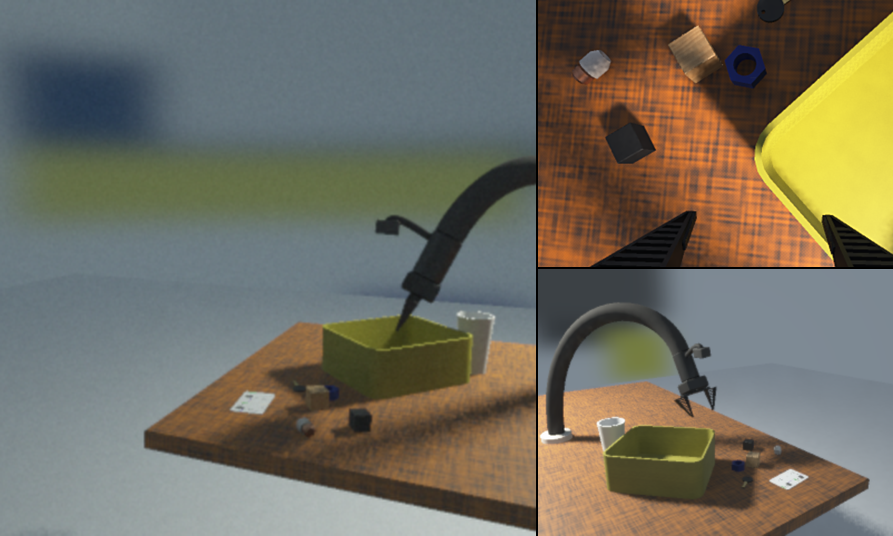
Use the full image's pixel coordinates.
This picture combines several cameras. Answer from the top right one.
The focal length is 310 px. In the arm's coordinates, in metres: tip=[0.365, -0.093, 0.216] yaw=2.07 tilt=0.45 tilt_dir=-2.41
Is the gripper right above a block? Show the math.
Block: pixel (695, 55)
Where the gripper would land: (775, 192)
Error right in the image: about -0.068 m
Error up in the image: about 0.115 m
Image right, in the arm's axes = (cos(yaw), sin(yaw)) = (cos(2.07), sin(2.07)) = (-0.479, 0.878)
Image up, in the arm's axes = (-sin(yaw), cos(yaw)) = (-0.878, -0.479)
Move = error right * image right + error up * image up = -0.068 * (-0.479, 0.878) + 0.115 * (-0.878, -0.479) = (-0.068, -0.115) m
New position = tip + move = (0.365, -0.093) + (-0.068, -0.115) = (0.297, -0.208) m
Distance to move = sqrt((-0.068)^2 + (-0.115)^2) = 0.134 m
Lined up (within 0.02 m)? 0.134 >= 0.02, so no
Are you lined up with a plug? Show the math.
Plug: pixel (591, 67)
Where the gripper would land: (775, 192)
Error right in the image: about -0.172 m
Error up in the image: about 0.109 m
Image right, in the arm's axes = (cos(yaw), sin(yaw)) = (cos(2.07), sin(2.07)) = (-0.479, 0.878)
Image up, in the arm's axes = (-sin(yaw), cos(yaw)) = (-0.878, -0.479)
Move = error right * image right + error up * image up = -0.172 * (-0.479, 0.878) + 0.109 * (-0.878, -0.479) = (-0.013, -0.203) m
New position = tip + move = (0.365, -0.093) + (-0.013, -0.203) = (0.352, -0.296) m
Distance to move = sqrt((-0.013)^2 + (-0.203)^2) = 0.203 m
Lined up (within 0.02 m)? 0.203 >= 0.02, so no
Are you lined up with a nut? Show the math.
Nut: pixel (741, 57)
Where the gripper would land: (775, 192)
Error right in the image: about -0.032 m
Error up in the image: about 0.120 m
Image right, in the arm's axes = (cos(yaw), sin(yaw)) = (cos(2.07), sin(2.07)) = (-0.479, 0.878)
Image up, in the arm's axes = (-sin(yaw), cos(yaw)) = (-0.878, -0.479)
Move = error right * image right + error up * image up = -0.032 * (-0.479, 0.878) + 0.120 * (-0.878, -0.479) = (-0.090, -0.086) m
New position = tip + move = (0.365, -0.093) + (-0.090, -0.086) = (0.275, -0.179) m
Distance to move = sqrt((-0.090)^2 + (-0.086)^2) = 0.124 m
Lined up (within 0.02 m)? 0.124 >= 0.02, so no
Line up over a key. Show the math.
Key: pixel (776, 4)
Where the gripper would land: (775, 192)
Error right in the image: about -0.003 m
Error up in the image: about 0.170 m
Image right, in the arm's axes = (cos(yaw), sin(yaw)) = (cos(2.07), sin(2.07)) = (-0.479, 0.878)
Image up, in the arm's axes = (-sin(yaw), cos(yaw)) = (-0.878, -0.479)
Move = error right * image right + error up * image up = -0.003 * (-0.479, 0.878) + 0.170 * (-0.878, -0.479) = (-0.148, -0.084) m
New position = tip + move = (0.365, -0.093) + (-0.148, -0.084) = (0.217, -0.177) m
Distance to move = sqrt((-0.148)^2 + (-0.084)^2) = 0.170 m
Already lined up (within 0.02 m)? 0.170 >= 0.02, so no
